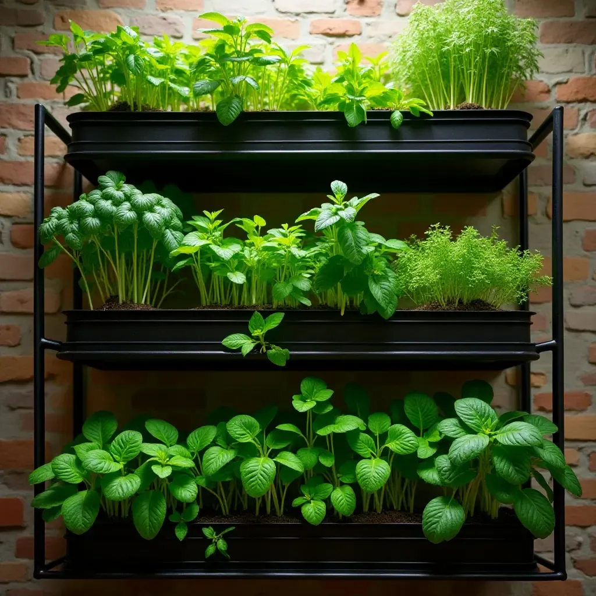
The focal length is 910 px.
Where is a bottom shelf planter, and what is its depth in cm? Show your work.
Location: (304, 547)
Opposite edges: (68, 550), (532, 547)
Apparent size = √((532 - 68)² + (550 - 547)²) = 464 px
True size ≈ 78.5 cm
Depth = focal length · true size / apparent size = 910 · 78.5 / 464 = 154.0 cm
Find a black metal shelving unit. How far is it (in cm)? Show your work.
Location: (316, 572)
Opposite edges: (37, 407), (563, 375)
Apparent size = √((563 - 37)² + (407 - 375)²) = 527 px
True size ≈ 90.6 cm
Depth = focal length · true size / apparent size = 910 · 90.6 / 527 = 156.4 cm
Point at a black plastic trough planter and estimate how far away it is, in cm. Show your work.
Location: (301, 338)
Opposite edges: (61, 345), (533, 345)
Apparent size = 533 - 61 = 472 px
True size ≈ 78.7 cm
Depth = focal length · true size / apparent size = 910 · 78.7 / 472 = 151.7 cm
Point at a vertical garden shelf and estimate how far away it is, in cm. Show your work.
Location: (377, 347)
Opposite edges: (252, 114), (384, 575)
Apparent size = √((384 - 252)² + (575 - 114)²) = 480 px
True size ≈ 82.3 cm
Depth = focal length · true size / apparent size = 910 · 82.3 / 480 = 156.0 cm
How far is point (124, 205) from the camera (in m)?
1.508
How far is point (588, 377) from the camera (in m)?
1.751
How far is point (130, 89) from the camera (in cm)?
160.3
